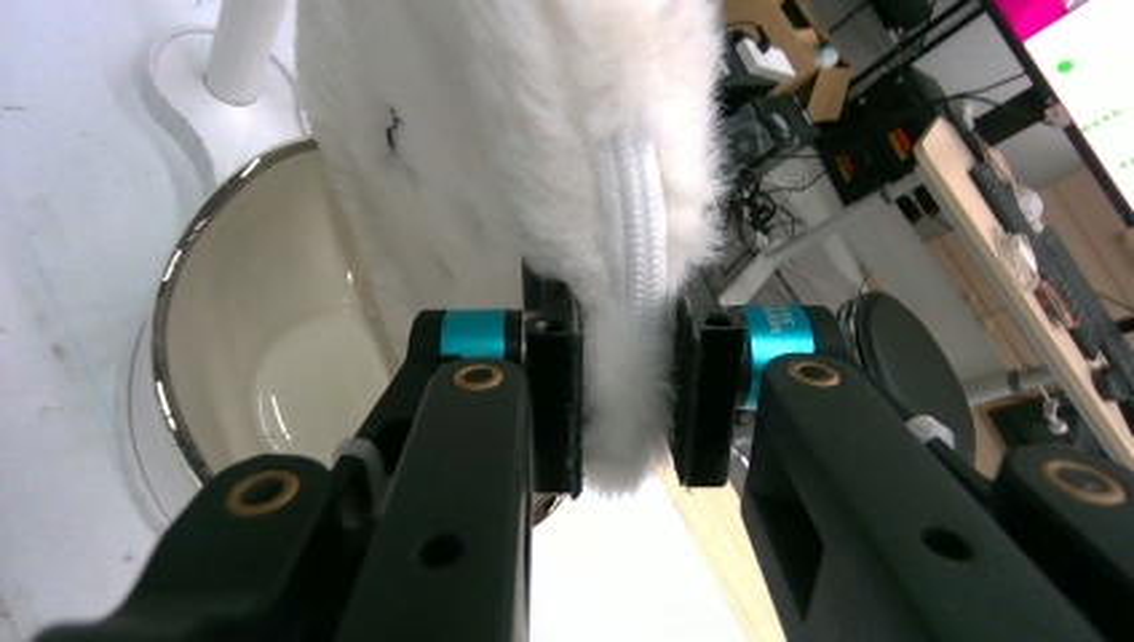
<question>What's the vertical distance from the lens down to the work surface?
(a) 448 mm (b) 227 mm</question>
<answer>(b) 227 mm</answer>
